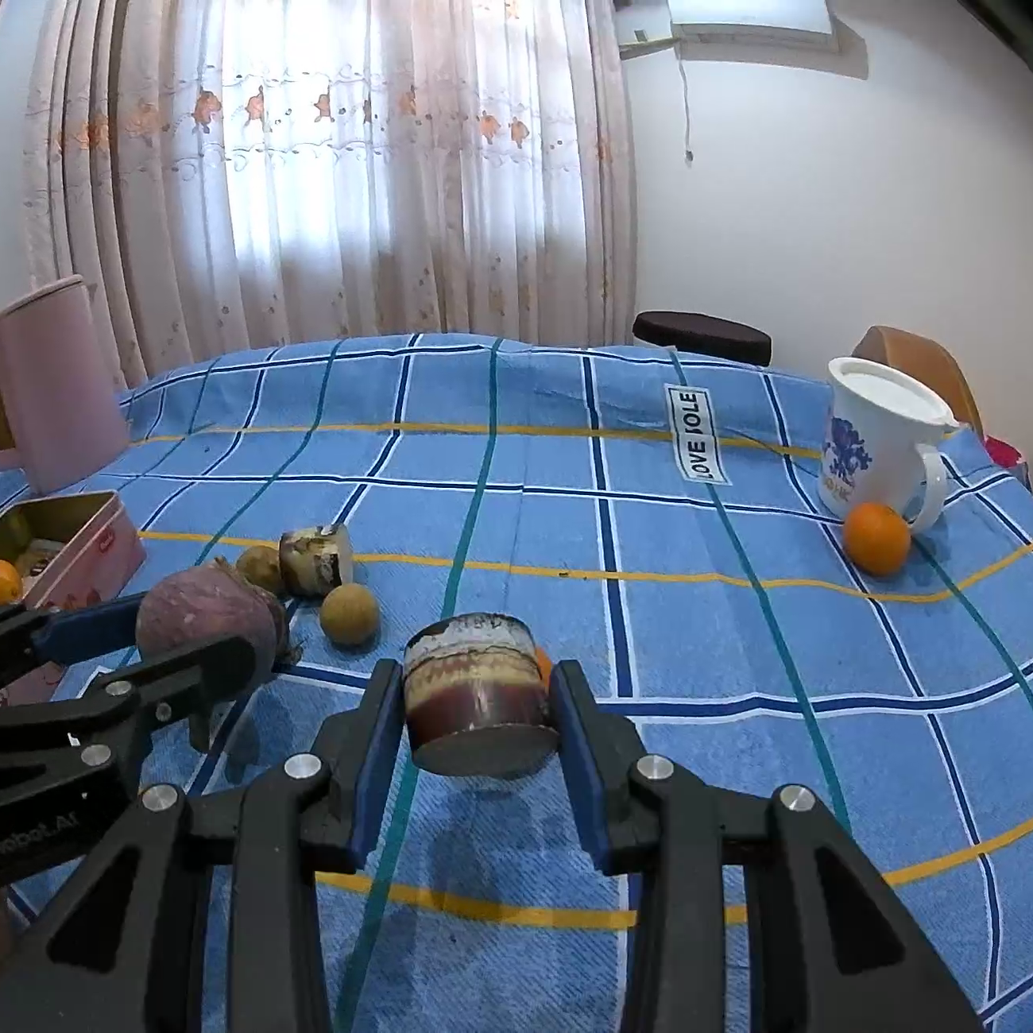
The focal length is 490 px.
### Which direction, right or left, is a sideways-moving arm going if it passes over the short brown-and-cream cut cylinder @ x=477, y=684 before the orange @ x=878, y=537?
right

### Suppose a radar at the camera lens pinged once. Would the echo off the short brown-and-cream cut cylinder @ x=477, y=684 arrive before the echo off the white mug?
yes

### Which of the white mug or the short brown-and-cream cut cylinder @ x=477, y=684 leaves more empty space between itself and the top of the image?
the short brown-and-cream cut cylinder

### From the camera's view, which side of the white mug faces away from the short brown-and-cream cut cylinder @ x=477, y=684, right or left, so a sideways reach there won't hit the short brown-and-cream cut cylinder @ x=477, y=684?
right

